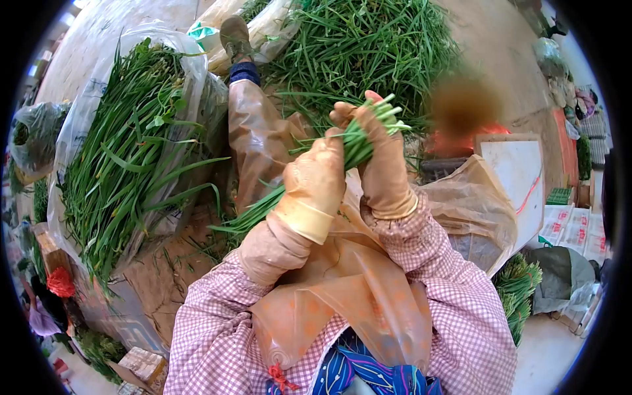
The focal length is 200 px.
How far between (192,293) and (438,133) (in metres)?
0.89

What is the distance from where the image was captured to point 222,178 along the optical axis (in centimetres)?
63.6

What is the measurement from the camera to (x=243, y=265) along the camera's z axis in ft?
0.82

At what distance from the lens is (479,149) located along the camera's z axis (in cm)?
34.4

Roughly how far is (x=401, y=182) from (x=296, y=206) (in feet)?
0.43

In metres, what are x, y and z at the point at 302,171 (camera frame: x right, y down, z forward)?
(-0.010, -0.035, 0.245)

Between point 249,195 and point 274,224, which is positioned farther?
point 249,195

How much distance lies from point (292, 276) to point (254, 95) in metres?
0.44

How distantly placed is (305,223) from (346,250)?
6.8cm

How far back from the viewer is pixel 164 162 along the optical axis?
28.1cm

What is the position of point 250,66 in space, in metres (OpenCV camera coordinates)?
(-0.176, -0.392, 0.483)

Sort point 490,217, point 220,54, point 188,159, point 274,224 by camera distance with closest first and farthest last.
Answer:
point 274,224
point 490,217
point 188,159
point 220,54

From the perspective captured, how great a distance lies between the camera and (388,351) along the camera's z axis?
0.14m

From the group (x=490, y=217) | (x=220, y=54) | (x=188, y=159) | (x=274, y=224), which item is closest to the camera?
(x=274, y=224)

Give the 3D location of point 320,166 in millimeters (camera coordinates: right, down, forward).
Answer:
(12, -39, 238)

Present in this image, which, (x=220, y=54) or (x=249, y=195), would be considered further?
(x=220, y=54)

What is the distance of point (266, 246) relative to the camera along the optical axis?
9.36 inches

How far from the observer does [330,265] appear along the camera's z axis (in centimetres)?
28.6

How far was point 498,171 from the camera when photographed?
0.35 metres

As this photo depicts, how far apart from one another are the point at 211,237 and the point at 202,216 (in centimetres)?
7.9

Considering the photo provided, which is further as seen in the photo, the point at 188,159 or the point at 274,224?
the point at 188,159

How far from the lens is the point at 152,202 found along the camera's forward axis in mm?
284

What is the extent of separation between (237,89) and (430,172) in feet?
2.17
